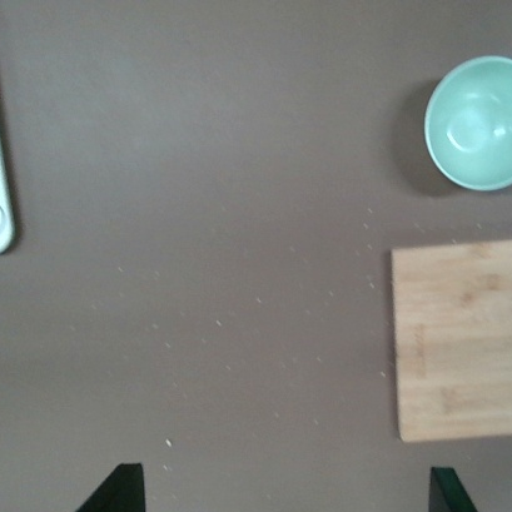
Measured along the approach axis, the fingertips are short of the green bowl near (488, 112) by 34.9cm.
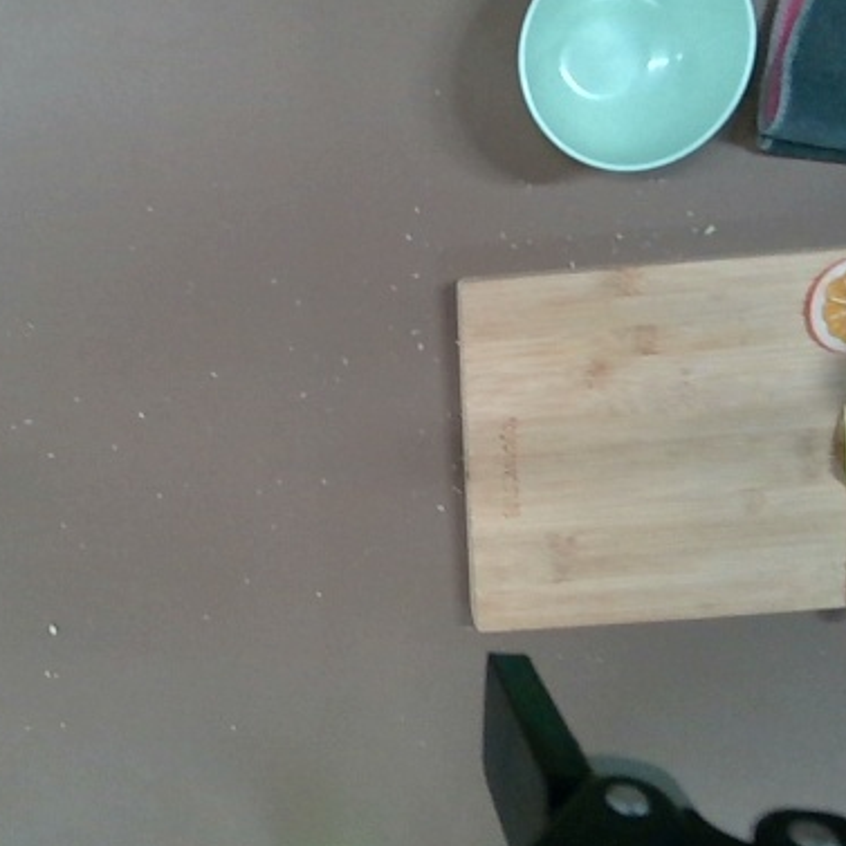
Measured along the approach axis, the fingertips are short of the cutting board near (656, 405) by 36.5cm.
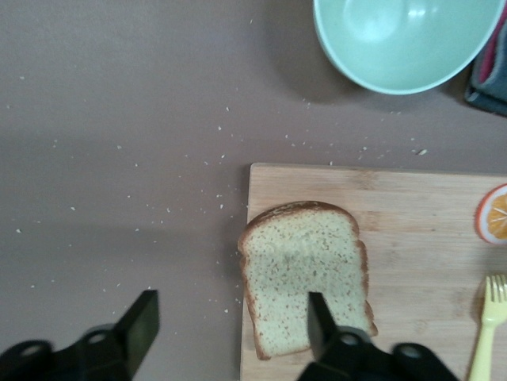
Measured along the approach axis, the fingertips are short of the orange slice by 10.7cm.
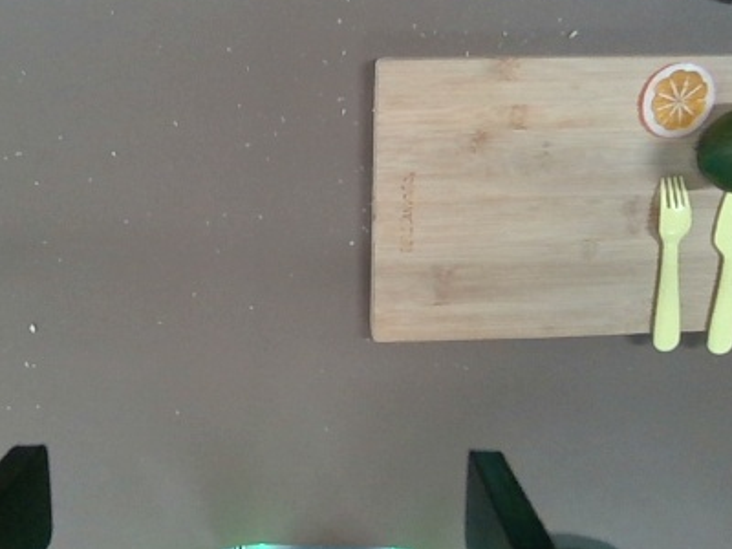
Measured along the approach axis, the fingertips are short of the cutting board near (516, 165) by 39.9cm.
